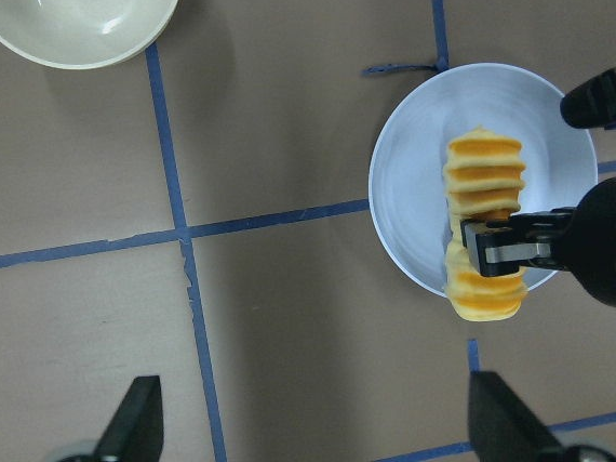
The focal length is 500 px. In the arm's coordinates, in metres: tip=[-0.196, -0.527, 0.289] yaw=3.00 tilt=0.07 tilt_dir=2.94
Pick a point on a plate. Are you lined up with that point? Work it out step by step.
Plate: at (499, 96)
Going straight down, the gripper lands at: (265, 231)
Gap right in the picture ≈ 0.213 m
Gap up in the picture ≈ 0.121 m
Picture right, in the arm's axes = (cos(yaw), sin(yaw)) = (cos(3.00), sin(3.00)) = (-0.990, 0.141)
Picture up, in the arm's axes = (-sin(yaw), cos(yaw)) = (-0.141, -0.990)
Move = gap right · picture right + gap up · picture up = 0.213 · (-0.990, 0.141) + 0.121 · (-0.141, -0.990) = (-0.228, -0.090) m
Target = tip + move = (-0.196, -0.527) + (-0.228, -0.090) = (-0.424, -0.617) m
Length of the move = √((-0.228)² + (-0.090)²) = 0.245 m
Lined up (within 0.02 m)? 0.245 ≥ 0.02, so no
